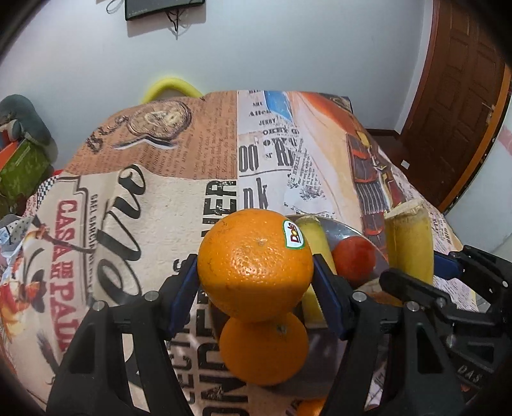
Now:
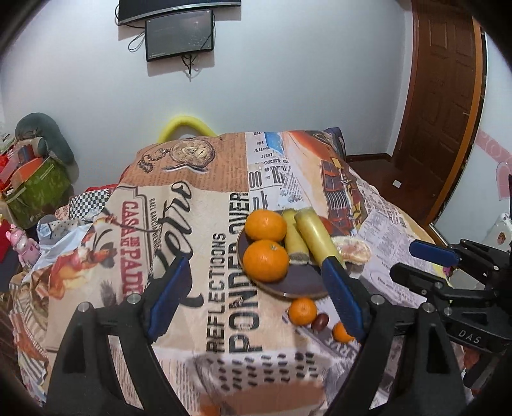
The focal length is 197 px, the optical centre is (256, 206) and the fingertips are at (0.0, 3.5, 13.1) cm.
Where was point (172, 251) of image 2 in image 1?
[109, 292]
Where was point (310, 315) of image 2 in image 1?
out of view
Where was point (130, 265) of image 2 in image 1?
[61, 310]
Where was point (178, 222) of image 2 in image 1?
[118, 239]
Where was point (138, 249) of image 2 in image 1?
[71, 283]
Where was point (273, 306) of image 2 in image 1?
[271, 400]
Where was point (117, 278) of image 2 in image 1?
[50, 330]
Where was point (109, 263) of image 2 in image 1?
[39, 306]
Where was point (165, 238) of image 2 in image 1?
[98, 272]
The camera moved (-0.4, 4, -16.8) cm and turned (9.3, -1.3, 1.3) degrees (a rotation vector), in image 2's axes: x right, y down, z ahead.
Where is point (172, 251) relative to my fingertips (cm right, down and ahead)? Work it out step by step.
Match in image 1: (109, 292)
Lens distortion: too large to triangulate
Depth by eye ≈ 29.8 cm
Right of the camera ≈ -13.7 cm
Down from the camera ≈ 7.4 cm
From the fingertips = (right, down, depth) − fingertips = (-13.7, 7.4, 29.8) − (0.0, 3.5, 13.1) = (-13.7, 3.9, 16.7) cm
Between the fingers? no
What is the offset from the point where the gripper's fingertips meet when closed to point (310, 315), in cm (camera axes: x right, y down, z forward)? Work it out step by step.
Match in image 1: out of view, so can't triangulate
Depth by eye ≈ 21.1 cm
Right of the camera ≈ 6.8 cm
Down from the camera ≈ 13.6 cm
From the fingertips = (right, down, depth) − fingertips = (6.8, 13.6, 21.1) − (0.0, 3.5, 13.1) = (6.8, 10.1, 8.0) cm
Between the fingers? no
